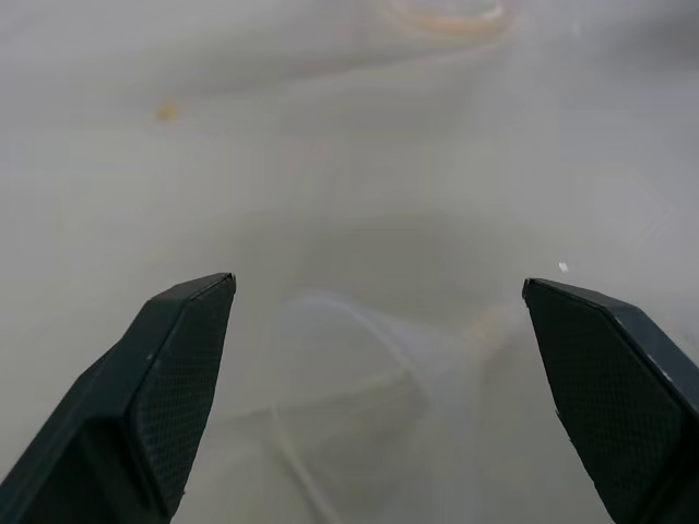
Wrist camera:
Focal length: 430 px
From the camera's point of view, which is nearer: point <93, 376> or point <554, 325>?
=> point <93, 376>
dist point <554, 325> to point <649, 503> in inches?
=> 1.4 in
In the actual world, point <116, 382> is how far from point <93, 376> in inches?
=> 0.2 in
When you look at this photo, can you tell me which of the two, point <422, 39> or point <212, 325>, is positioned farther away from the camera that took it?
=> point <422, 39>
Kindly provide the distance between point <604, 425> and point <212, 325>. [inches]
=> 2.8 in
How far does point <604, 425> lie from the point of view of this shot in inches?
=> 2.8 in
Camera distance of point <116, 382> in inches?
=> 2.3 in
Is distance camera to point <649, 503> smaller than 1.1 in? True or false?
=> false
